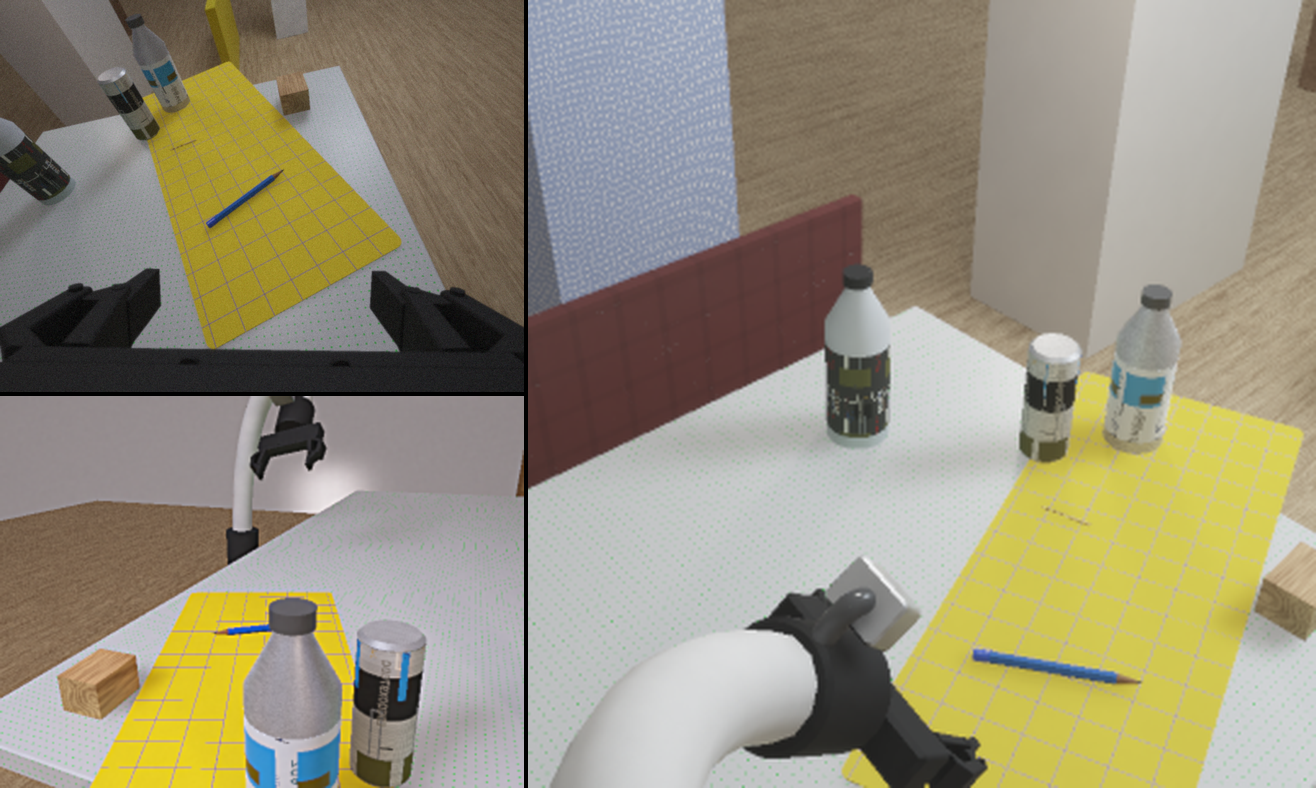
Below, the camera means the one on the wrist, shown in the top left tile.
**between the pencil at (242, 200) and the can at (128, 103) which is further from camera**
The can

**How far into the scene is the block at (293, 93), counting from the camera?**
51.5 centimeters

**Hey, which is nearer the camera, the point at (107, 280) or the bottle at (32, 166)?**
The point at (107, 280)

**Estimate the distance from the camera to the point at (327, 330).**
30.2 centimeters

